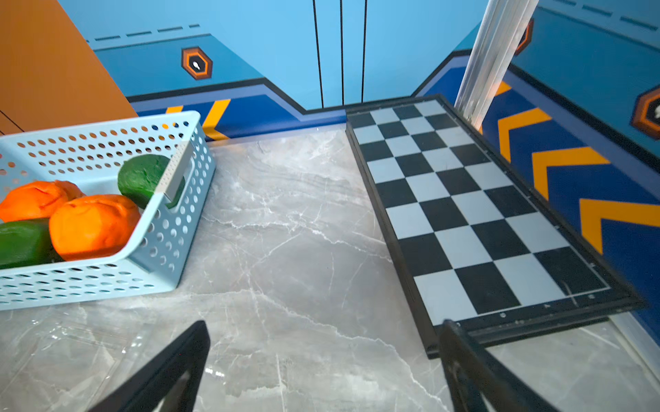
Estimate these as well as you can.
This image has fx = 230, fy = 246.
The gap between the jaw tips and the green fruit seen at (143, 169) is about 30.8 cm.
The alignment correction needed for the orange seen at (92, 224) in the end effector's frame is 23.7 cm to the left and 3.6 cm down.
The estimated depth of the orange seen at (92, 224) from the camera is 23.5 cm.
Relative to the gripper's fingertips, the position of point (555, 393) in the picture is lower.
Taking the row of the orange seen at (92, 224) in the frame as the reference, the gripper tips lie below it.
